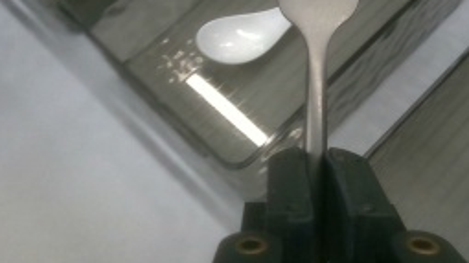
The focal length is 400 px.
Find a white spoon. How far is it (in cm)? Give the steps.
Position in the image: (234, 37)
Edges: (198, 46), (285, 31)
Span in the image = √((285 - 198)² + (46 - 31)²) = 88 px
Actual span ≈ 6.2 cm
Distance = focal length · actual span / span in the image = 400 · 6.2 / 88 = 28.2 cm
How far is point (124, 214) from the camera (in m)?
0.256
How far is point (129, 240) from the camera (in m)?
0.251
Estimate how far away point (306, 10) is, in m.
0.094
